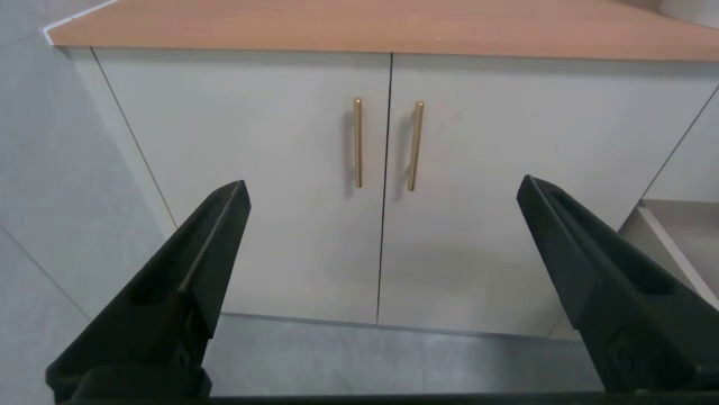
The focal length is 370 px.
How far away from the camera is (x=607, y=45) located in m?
0.400

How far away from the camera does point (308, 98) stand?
18.80 inches

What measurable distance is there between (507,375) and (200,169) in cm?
82.2

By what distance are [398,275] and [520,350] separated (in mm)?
444

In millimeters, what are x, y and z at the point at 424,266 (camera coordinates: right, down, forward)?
(131, 106, 694)

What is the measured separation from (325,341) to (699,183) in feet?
2.663

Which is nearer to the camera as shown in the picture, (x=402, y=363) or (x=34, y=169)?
(x=34, y=169)

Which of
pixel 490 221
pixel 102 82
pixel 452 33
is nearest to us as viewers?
pixel 452 33

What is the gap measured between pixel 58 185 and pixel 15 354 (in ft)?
0.711

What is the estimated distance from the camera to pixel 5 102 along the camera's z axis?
0.409 meters

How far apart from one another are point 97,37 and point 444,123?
451 millimetres

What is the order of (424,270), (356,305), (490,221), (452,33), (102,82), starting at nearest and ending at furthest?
(452,33)
(102,82)
(490,221)
(424,270)
(356,305)

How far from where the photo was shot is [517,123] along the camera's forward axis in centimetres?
47.1

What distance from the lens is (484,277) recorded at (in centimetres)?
69.9

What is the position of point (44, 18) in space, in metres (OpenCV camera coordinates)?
(-0.389, -0.241, 0.442)

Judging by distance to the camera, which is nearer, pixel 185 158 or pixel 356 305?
pixel 185 158

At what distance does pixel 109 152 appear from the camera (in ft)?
1.827

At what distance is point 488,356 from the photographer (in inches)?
35.37

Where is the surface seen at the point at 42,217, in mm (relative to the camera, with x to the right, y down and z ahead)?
(-406, 8, 461)

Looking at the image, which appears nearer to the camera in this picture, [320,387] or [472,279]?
[472,279]

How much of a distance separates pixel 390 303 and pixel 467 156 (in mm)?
403

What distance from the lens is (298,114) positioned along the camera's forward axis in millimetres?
495

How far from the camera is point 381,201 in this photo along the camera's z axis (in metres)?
0.591
